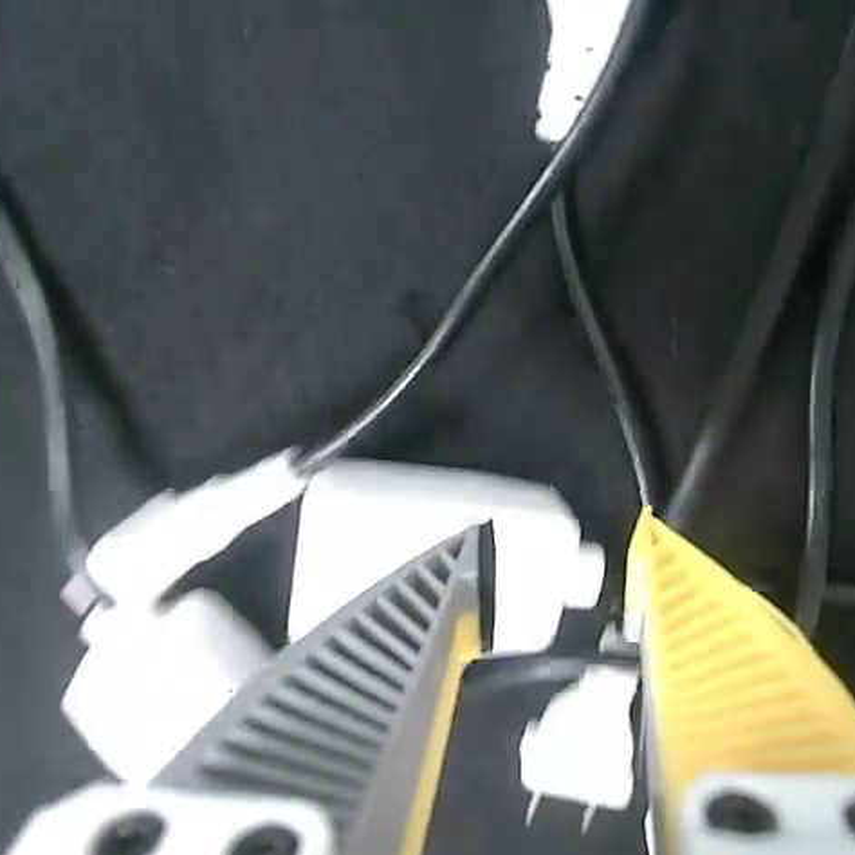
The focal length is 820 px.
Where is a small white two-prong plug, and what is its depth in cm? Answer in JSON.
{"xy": [578, 754], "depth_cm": 16.7}
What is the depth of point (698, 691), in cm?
9.4
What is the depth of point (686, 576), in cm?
11.7
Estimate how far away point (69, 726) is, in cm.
17.9
